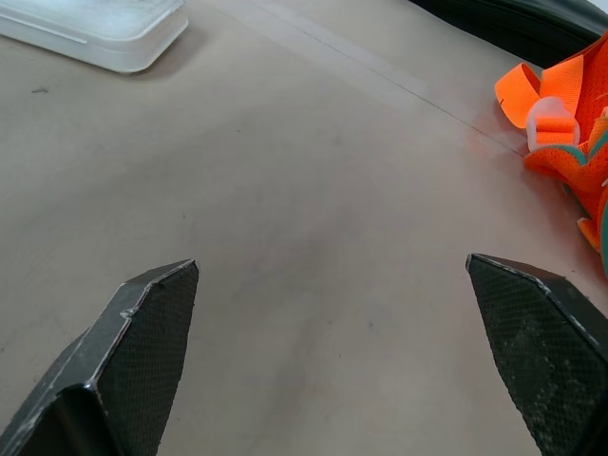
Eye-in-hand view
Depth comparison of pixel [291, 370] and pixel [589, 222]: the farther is pixel [589, 222].
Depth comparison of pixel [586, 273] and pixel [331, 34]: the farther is pixel [331, 34].
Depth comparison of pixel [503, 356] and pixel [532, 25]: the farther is pixel [532, 25].
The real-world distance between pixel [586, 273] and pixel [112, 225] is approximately 251 millimeters.
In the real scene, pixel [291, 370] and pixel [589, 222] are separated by 209 millimeters, point to point.
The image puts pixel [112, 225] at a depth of 159 millimeters.
